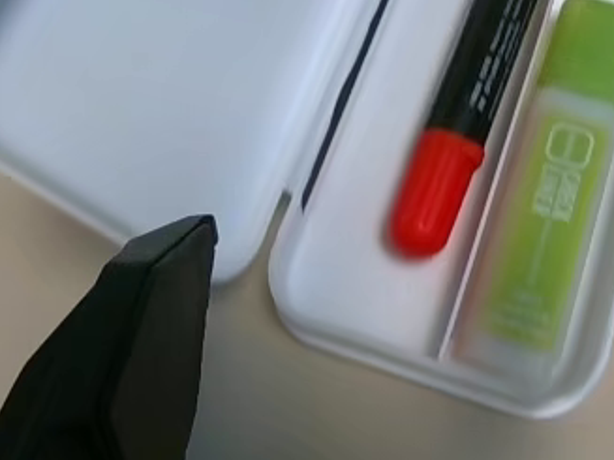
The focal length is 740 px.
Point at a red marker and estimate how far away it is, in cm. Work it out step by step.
Pixel: (449, 154)
Opposite edges: (451, 61), (505, 82)
Size in pixels = sqrt((505 - 451)^2 + (82 - 61)^2) = 58 px
Actual size ≈ 1.6 cm
Distance from the camera = focal length * actual size / size in pixels = 740 * 1.6 / 58 = 20.4 cm
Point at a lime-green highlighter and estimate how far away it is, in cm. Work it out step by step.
Pixel: (545, 214)
Opposite edges: (507, 173), (602, 198)
Size in pixels = sqrt((602 - 507)^2 + (198 - 173)^2) = 98 px
Actual size ≈ 2.6 cm
Distance from the camera = focal length * actual size / size in pixels = 740 * 2.6 / 98 = 19.6 cm
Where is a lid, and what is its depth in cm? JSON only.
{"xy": [139, 47], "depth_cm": 15.6}
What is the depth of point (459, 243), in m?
0.195
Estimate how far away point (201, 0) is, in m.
0.169
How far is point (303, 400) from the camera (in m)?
0.181
